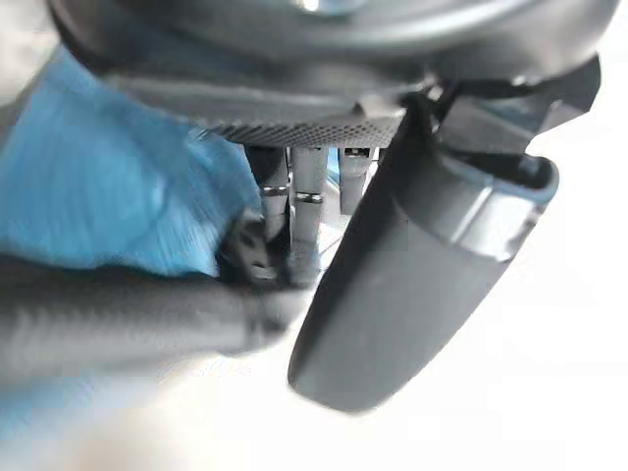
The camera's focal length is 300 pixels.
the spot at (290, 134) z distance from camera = 0.08 m
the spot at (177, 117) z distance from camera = 0.06 m
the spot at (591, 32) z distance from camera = 0.04 m
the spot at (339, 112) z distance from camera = 0.06 m
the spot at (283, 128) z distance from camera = 0.07 m
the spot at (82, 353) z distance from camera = 0.10 m
